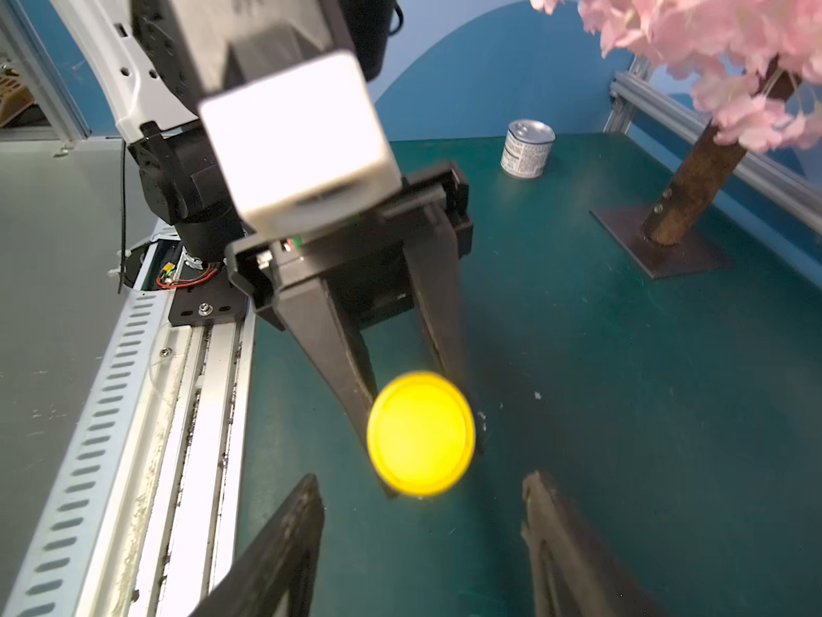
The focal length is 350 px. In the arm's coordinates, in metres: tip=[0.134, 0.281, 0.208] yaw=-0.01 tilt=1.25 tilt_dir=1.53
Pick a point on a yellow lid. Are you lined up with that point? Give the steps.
Yellow lid: at (421, 430)
Spot straight below the gripper: (390, 605)
Gap right in the picture ≈ 0.001 m
Gap up in the picture ≈ 0.017 m
Picture right, in the arm's axes = (cos(yaw), sin(yaw)) = (cos(-0.01), sin(-0.01)) = (1.000, -0.010)
Picture up, in the arm's axes = (-sin(yaw), cos(yaw)) = (0.010, 1.000)
Move = gap right · picture right + gap up · picture up = 0.001 · (1.000, -0.010) + 0.017 · (0.010, 1.000) = (0.001, 0.017) m
Target = tip + move = (0.134, 0.281) + (0.001, 0.017) = (0.135, 0.298) m
Length of the move = √(0.001² + 0.017²) = 0.017 m
Lined up (within 0.02 m)? 0.017 < 0.02, so yes
